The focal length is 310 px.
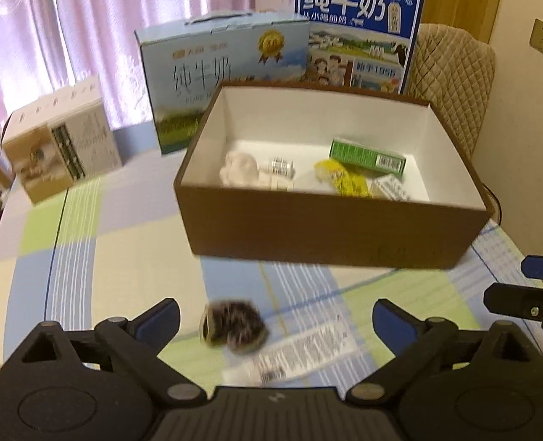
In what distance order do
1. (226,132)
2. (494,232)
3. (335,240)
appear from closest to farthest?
1. (335,240)
2. (494,232)
3. (226,132)

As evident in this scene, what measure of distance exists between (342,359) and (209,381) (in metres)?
0.136

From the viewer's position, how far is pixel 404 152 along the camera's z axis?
51.3 centimetres

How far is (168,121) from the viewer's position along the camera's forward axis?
463mm

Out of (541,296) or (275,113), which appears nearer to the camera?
(541,296)

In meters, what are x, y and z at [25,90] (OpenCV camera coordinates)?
(-1.109, -0.592, 0.997)

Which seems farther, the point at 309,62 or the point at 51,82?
the point at 51,82

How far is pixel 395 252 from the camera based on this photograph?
1.108ft

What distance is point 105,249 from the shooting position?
1.235ft

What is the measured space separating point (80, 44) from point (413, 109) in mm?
1301

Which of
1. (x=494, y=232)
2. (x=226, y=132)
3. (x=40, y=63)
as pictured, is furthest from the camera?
(x=40, y=63)

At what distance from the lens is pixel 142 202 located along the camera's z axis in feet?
1.420

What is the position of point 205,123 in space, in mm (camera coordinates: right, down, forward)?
(-84, -123, 379)

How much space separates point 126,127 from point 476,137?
1002 millimetres

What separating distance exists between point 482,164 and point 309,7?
794 mm

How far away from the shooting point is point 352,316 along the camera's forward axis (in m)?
0.326

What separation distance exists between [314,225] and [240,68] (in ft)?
0.969

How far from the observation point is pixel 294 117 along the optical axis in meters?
0.485

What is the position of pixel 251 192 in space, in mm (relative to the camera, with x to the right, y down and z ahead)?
(-18, -26, 285)

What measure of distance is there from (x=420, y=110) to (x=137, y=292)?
48.8cm

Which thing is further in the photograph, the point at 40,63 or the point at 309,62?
the point at 40,63

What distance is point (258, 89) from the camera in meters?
0.451

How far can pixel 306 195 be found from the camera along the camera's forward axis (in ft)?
0.921
